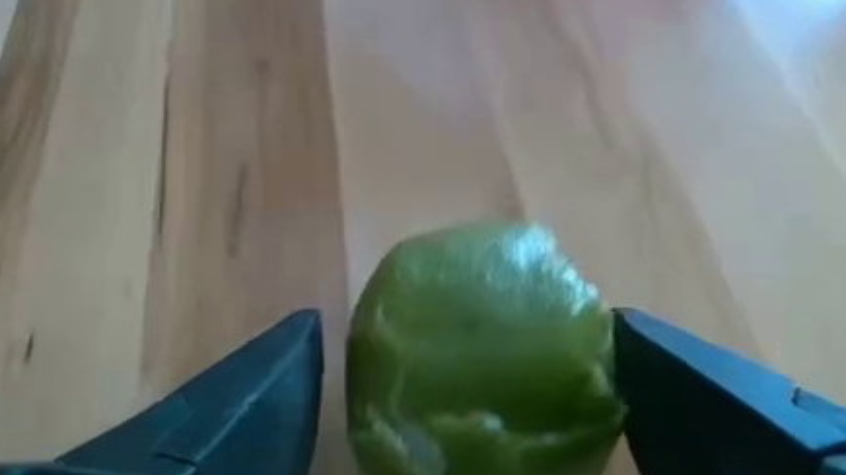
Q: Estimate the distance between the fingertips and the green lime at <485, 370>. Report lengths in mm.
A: 20 mm
